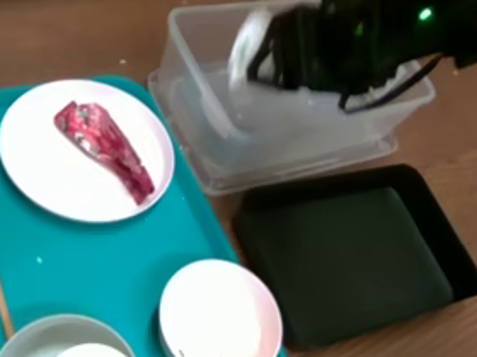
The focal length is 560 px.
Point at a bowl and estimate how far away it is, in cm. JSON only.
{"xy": [220, 318], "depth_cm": 54.3}
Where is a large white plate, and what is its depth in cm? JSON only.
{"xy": [60, 179], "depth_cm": 57.8}
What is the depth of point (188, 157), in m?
0.653
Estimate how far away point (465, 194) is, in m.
0.777
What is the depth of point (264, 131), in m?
0.581
